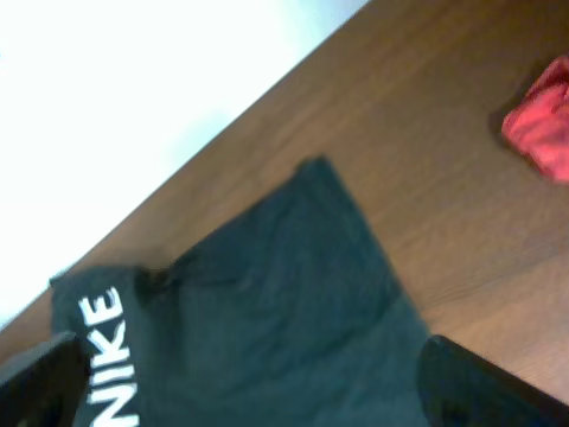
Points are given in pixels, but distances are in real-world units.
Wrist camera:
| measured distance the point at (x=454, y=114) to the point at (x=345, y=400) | 36.6 cm |
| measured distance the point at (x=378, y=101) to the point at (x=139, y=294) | 49.0 cm |
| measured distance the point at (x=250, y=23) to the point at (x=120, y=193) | 36.5 cm |
